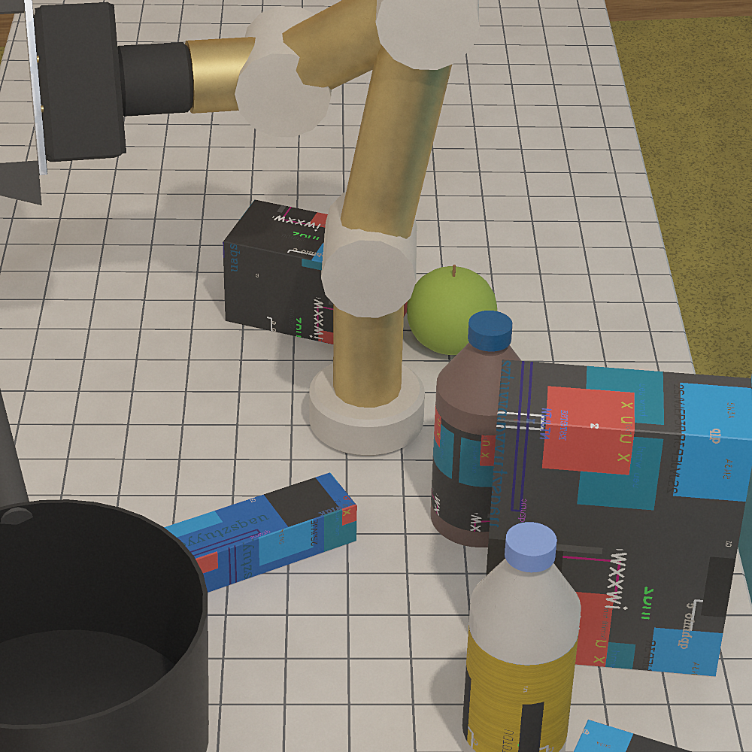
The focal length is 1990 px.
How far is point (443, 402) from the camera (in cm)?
137.2
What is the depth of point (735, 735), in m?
1.287
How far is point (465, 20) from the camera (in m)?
1.292
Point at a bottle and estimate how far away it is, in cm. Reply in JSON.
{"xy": [468, 431], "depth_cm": 136.7}
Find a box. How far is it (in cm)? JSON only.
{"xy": [629, 501], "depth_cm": 124.6}
